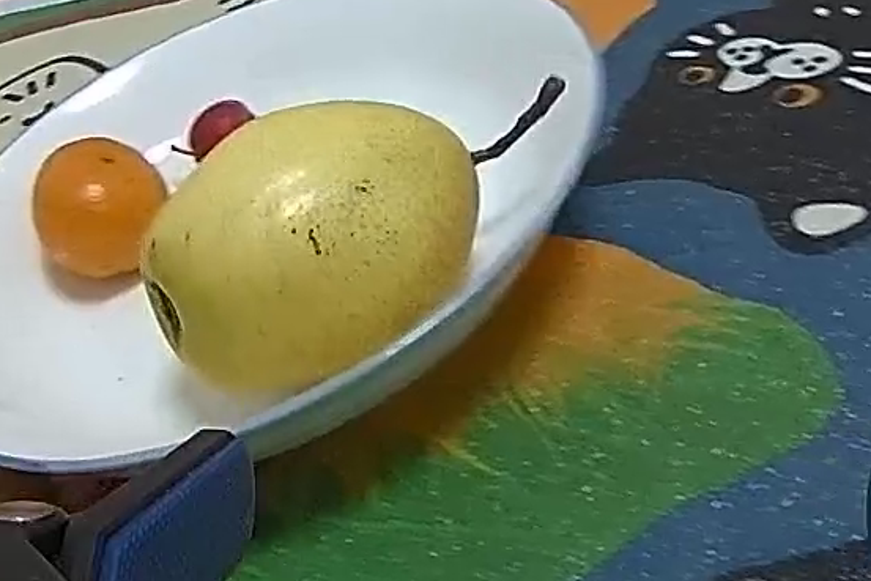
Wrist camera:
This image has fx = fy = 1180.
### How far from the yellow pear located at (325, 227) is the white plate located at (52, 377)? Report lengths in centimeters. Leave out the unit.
11

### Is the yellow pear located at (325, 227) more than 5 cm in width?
Yes.

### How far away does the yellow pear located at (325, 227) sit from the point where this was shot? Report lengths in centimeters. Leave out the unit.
24

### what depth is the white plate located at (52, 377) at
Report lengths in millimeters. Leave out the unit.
293

